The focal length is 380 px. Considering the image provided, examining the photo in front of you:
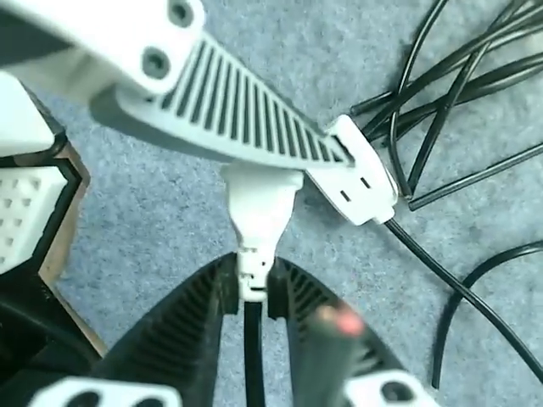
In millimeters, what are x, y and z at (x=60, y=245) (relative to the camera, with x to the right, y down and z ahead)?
(-115, 22, 202)

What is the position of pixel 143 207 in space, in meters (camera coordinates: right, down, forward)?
(-0.071, 0.002, 0.200)

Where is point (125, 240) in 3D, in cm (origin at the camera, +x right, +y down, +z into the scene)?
(-8.2, 1.9, 20.2)

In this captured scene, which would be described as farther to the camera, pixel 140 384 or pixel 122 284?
pixel 122 284

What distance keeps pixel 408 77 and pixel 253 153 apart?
127 millimetres

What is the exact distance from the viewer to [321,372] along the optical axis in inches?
3.26

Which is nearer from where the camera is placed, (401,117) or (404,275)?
(401,117)

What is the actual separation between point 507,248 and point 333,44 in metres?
0.146

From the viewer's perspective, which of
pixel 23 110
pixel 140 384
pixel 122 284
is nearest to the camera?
pixel 140 384

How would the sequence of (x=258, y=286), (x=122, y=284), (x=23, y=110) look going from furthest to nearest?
1. (x=122, y=284)
2. (x=23, y=110)
3. (x=258, y=286)

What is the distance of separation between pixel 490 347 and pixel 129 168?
0.738 feet

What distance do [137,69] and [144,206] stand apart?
13.3 cm

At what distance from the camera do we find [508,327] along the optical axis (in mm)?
205

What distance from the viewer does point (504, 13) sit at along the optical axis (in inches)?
7.10

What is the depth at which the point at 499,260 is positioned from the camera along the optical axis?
20.8 cm

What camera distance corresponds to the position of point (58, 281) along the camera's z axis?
0.204 m

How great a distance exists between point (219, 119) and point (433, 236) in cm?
15.7

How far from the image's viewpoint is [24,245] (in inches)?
7.48

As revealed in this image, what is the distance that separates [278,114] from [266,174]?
0.020 meters

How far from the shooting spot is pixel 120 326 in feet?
0.687

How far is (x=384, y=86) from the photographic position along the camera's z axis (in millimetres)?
198

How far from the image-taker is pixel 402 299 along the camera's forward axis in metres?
0.215
